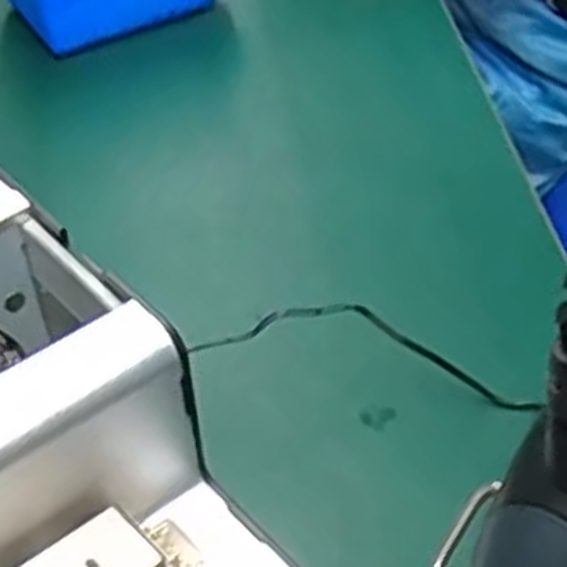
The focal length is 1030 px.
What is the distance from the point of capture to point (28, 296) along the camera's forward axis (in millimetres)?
364

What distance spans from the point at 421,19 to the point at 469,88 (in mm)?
89

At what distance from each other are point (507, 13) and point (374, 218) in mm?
445

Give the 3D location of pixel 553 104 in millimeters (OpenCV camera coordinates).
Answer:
(249, -162, 977)

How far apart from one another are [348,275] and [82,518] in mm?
254

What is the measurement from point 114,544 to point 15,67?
44.9 centimetres

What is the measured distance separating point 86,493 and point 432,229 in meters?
0.30

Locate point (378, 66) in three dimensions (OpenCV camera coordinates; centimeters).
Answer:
(6.0, -13.6, 67.6)

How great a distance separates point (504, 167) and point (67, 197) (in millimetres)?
243

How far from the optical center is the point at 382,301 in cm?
52.2

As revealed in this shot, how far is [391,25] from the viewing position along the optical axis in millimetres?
710

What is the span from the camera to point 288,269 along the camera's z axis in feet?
1.77

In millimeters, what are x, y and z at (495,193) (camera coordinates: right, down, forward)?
(116, -48, 576)

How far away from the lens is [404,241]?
21.91 inches

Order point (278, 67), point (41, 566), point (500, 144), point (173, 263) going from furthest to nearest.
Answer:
point (278, 67), point (500, 144), point (173, 263), point (41, 566)

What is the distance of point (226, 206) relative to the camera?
0.58m

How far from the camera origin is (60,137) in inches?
24.24

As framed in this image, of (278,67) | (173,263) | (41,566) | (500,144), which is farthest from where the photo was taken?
(278,67)

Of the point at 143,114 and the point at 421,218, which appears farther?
the point at 143,114

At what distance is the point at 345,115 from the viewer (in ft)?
2.10

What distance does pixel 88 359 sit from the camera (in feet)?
0.97

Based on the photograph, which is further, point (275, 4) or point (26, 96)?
point (275, 4)

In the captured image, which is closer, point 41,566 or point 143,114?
point 41,566
